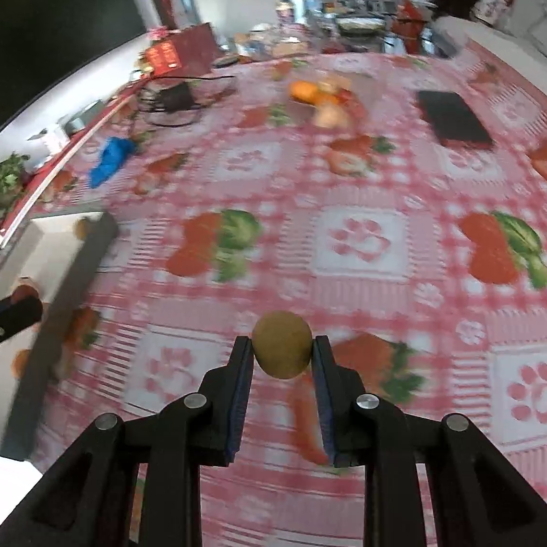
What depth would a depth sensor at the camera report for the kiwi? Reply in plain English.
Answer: Measured from the camera, the kiwi is 106 mm away.
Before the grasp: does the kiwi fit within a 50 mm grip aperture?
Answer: Yes
